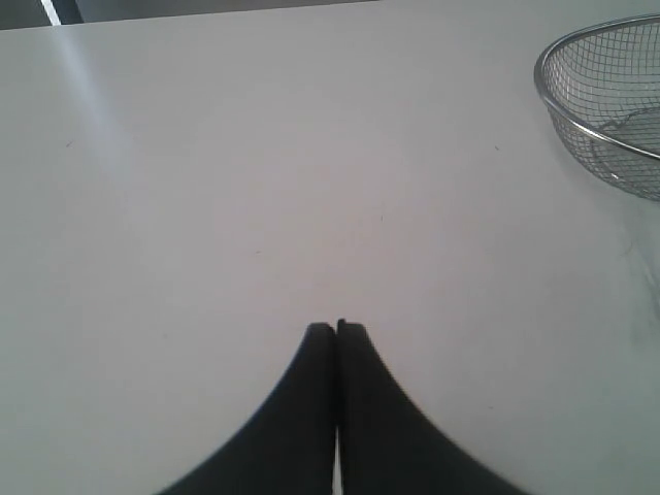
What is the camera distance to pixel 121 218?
0.360 metres

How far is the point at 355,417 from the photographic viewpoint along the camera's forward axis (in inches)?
3.08

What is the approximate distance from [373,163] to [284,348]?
0.177 metres

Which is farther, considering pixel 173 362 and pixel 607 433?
pixel 173 362

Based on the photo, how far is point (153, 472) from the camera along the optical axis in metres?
0.225

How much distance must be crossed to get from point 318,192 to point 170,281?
0.395 ft

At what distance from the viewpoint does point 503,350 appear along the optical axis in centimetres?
26.0

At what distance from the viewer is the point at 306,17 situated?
0.628m

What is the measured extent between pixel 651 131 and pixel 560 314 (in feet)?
0.709

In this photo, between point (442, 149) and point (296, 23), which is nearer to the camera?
point (442, 149)

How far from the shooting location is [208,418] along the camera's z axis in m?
0.242

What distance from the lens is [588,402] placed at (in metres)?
0.236

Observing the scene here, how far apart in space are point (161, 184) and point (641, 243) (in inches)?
12.93

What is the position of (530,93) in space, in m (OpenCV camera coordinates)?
(0.181, -0.118, 0.459)

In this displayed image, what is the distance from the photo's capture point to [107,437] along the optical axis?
0.238m

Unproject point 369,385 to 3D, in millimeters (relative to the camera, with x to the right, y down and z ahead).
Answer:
(7, 27, 87)

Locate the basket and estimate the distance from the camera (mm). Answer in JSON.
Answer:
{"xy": [603, 98], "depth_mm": 433}

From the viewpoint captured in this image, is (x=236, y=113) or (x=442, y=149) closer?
(x=442, y=149)
